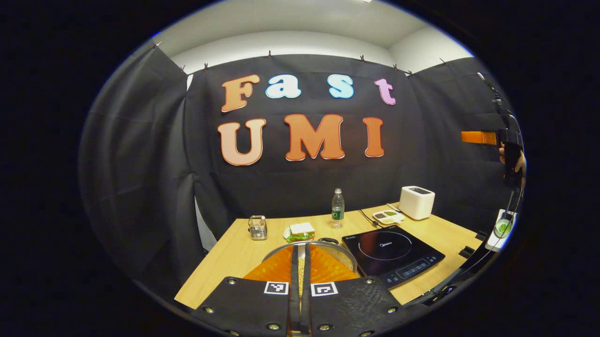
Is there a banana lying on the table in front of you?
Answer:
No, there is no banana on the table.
Is point 174,171 farther from the camera than the light wooden counter at 234,255, or is it the other way around?
Answer:
point 174,171
how far away is point 413,132 from the camera in this shot
Answer:
Estimated at 838 mm.
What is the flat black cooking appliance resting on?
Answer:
The light wooden table
Tell me: point 231,238 or point 345,277, which is nearer the camera?
Answer:
The nearer one is point 345,277.
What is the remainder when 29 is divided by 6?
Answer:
The remainder is 5
Taking depth into account, what's the distance between point 413,132 and the light wooden counter at 234,255?
Answer:
~1357 mm
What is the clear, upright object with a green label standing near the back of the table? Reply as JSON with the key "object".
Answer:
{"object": "bottle"}
